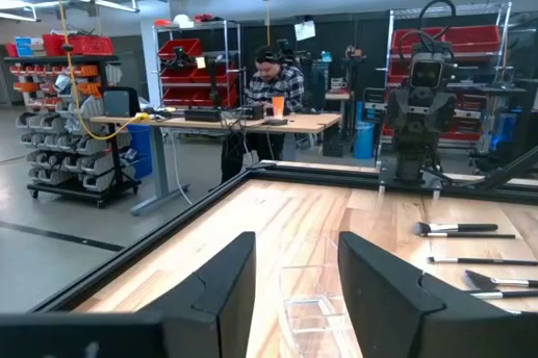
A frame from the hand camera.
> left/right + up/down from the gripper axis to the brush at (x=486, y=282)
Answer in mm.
It's 256 millimetres right and 189 millimetres down in the gripper's frame.
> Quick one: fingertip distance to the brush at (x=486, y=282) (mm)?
The gap is 405 millimetres.
